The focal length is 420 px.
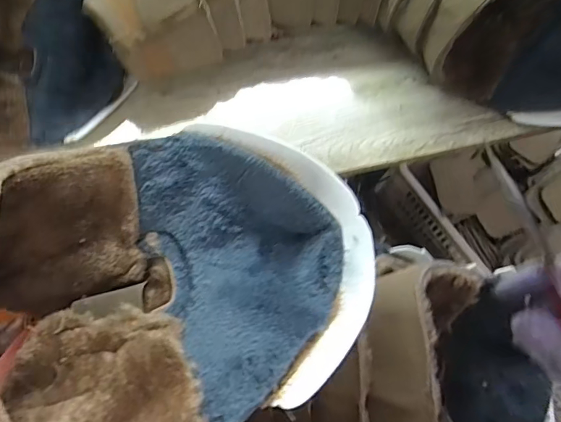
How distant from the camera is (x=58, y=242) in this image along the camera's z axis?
0.267m

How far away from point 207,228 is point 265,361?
87mm

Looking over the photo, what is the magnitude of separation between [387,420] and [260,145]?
0.685 feet

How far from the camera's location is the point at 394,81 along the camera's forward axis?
0.554 m

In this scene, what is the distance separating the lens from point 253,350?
232 millimetres

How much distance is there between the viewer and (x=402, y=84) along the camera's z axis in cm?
55.3

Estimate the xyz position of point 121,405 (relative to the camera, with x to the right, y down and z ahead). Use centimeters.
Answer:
(-8.2, 9.9, 21.8)

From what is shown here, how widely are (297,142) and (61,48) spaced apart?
0.294 metres

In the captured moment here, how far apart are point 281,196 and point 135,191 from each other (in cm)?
9.6

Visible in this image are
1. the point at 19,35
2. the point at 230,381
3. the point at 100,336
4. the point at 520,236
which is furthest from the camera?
the point at 520,236

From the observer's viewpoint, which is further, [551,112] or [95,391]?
[551,112]

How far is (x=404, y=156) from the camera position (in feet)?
1.701

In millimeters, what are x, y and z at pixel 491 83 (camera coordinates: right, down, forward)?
(265, -164, 547)

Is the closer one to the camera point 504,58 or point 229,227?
point 229,227

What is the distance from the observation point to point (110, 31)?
0.405 meters

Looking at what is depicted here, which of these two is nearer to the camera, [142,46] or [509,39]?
[142,46]

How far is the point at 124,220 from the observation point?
0.263 meters

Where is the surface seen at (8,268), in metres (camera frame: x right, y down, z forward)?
(-0.181, 0.038, 0.264)

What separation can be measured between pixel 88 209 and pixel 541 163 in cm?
98.3

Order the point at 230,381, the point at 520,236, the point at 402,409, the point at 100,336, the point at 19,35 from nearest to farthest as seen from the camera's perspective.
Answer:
the point at 230,381, the point at 100,336, the point at 402,409, the point at 19,35, the point at 520,236

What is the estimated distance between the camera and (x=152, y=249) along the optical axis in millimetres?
270

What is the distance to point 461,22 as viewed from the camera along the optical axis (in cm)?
47.0

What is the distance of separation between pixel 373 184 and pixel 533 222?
0.324 meters
